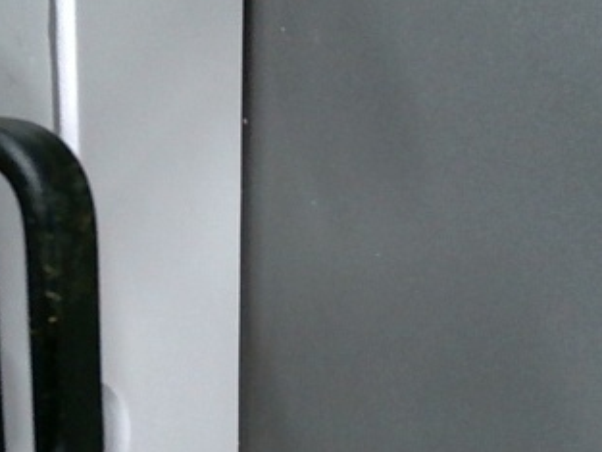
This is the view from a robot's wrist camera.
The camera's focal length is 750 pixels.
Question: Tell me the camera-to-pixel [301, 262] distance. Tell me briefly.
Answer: From the lens, pixel [301, 262] is about 28.3 cm away.

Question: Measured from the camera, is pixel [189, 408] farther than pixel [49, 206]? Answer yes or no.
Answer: Yes.

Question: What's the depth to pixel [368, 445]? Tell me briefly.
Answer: Measured from the camera, pixel [368, 445] is 28.5 cm away.

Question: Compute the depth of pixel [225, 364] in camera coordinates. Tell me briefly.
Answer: The depth of pixel [225, 364] is 28.3 cm.

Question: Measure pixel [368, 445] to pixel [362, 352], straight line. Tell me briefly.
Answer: The direct distance between pixel [368, 445] and pixel [362, 352] works out to 3.7 cm.

